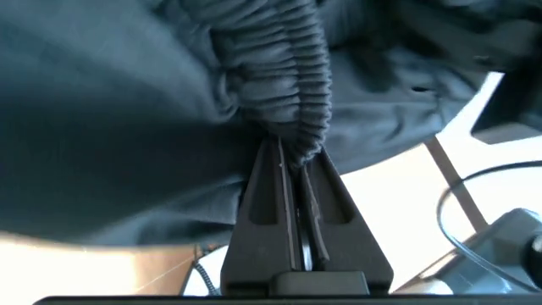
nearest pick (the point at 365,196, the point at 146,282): the point at 146,282
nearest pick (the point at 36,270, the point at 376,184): the point at 36,270
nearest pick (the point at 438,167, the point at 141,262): the point at 141,262
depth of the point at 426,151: 1.5 metres
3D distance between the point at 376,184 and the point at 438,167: 0.4 metres
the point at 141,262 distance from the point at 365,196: 1.0 metres
